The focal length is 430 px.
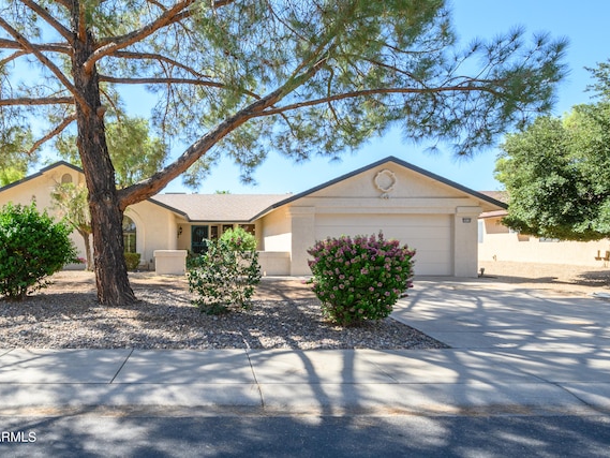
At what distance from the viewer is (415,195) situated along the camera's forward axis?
55.8ft

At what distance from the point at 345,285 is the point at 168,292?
6137mm

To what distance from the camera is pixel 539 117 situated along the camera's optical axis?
8.20 meters

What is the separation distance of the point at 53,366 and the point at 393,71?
25.2 ft

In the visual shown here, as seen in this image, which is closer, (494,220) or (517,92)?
(517,92)

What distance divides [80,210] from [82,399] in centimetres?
1523

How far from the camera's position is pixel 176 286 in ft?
41.7

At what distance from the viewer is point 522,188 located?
48.7 ft

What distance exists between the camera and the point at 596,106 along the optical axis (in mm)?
12899

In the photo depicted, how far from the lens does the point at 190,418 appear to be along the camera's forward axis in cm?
400

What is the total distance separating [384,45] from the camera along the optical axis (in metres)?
7.37

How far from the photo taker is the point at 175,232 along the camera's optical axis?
24.1m

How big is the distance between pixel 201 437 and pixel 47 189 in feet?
67.3

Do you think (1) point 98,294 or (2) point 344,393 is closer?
(2) point 344,393

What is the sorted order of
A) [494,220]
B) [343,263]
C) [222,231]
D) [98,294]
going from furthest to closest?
[494,220] > [222,231] > [98,294] > [343,263]

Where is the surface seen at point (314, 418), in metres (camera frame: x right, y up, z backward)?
(0.09, -1.78, -4.05)

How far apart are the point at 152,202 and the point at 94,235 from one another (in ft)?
41.2

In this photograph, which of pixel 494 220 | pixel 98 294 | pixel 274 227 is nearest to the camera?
pixel 98 294

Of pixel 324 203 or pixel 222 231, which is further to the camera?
pixel 222 231

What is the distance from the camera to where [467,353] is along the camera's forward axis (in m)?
6.19

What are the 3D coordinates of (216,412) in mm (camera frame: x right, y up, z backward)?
(-858, -1767, -4162)

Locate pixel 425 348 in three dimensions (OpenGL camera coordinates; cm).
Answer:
(180, -178, -649)

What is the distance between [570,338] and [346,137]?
6312 mm
